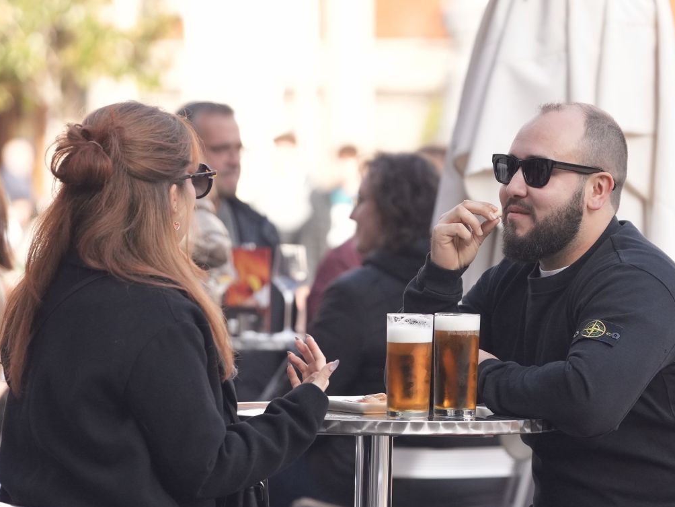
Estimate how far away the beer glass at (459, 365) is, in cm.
578.5
